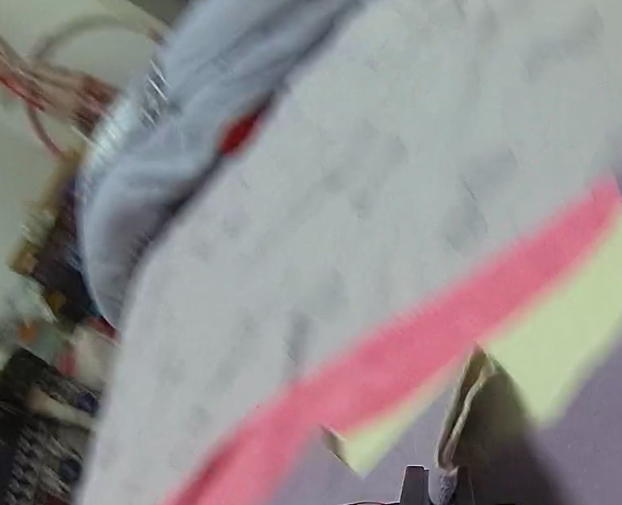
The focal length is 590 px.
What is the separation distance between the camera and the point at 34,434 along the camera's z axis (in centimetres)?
135.4

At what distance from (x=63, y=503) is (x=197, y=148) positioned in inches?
39.75

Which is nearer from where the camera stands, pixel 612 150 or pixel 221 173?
pixel 612 150

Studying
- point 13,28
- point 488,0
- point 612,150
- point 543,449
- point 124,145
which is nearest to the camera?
point 543,449

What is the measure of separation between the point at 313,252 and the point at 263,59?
16.63 inches

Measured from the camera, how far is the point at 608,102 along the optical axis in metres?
0.22

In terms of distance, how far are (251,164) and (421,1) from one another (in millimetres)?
250

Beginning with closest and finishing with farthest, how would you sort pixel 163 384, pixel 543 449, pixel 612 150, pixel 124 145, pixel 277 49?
pixel 543 449 < pixel 612 150 < pixel 163 384 < pixel 277 49 < pixel 124 145

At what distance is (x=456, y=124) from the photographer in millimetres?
315

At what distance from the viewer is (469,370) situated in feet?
0.60

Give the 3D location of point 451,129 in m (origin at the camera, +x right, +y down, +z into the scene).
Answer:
(0.075, -0.069, 0.316)

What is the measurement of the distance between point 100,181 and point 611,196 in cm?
80.6

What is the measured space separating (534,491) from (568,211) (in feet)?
0.35

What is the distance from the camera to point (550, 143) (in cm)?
23.8

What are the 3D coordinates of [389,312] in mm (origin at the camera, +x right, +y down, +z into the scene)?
(35, 27, 264)

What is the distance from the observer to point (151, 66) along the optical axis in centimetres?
80.9

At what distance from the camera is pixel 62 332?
5.475 feet

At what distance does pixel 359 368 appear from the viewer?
0.842ft

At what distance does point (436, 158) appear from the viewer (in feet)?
1.02

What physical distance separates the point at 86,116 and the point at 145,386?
1944 mm

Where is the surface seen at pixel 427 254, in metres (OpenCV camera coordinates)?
(0.053, 0.000, 0.268)

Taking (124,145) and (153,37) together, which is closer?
(124,145)

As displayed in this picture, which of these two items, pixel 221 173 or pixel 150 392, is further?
pixel 221 173
